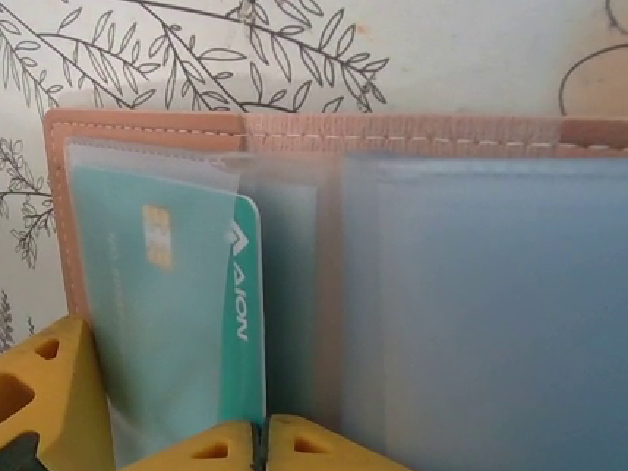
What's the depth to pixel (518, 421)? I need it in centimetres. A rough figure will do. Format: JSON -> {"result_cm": 8}
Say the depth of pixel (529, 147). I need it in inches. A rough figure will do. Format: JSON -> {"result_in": 3}
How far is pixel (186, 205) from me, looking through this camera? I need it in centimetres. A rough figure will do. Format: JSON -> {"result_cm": 10}
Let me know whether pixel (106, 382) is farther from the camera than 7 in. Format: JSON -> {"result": false}
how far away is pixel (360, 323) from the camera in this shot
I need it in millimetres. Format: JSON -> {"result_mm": 90}
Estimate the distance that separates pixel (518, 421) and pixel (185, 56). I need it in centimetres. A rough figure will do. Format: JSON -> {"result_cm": 8}
